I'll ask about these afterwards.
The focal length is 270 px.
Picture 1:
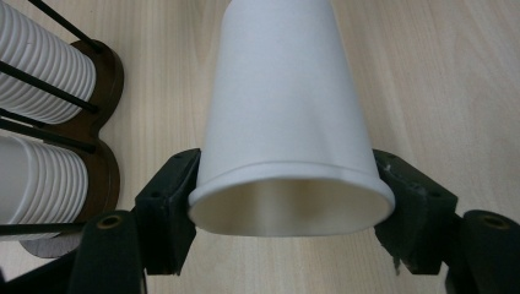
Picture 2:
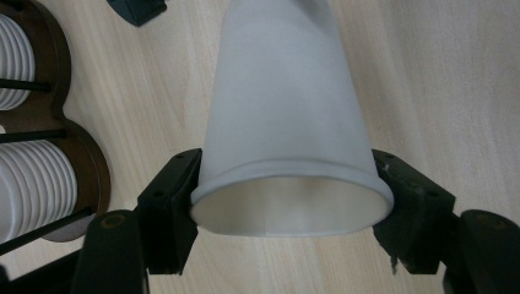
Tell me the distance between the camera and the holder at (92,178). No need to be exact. 207 mm
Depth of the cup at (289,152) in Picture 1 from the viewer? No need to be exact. 58 mm
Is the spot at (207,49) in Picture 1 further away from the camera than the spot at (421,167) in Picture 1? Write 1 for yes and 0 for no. 1
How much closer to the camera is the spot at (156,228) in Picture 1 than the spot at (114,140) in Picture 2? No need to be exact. 145 mm
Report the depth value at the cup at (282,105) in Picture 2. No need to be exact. 65 mm
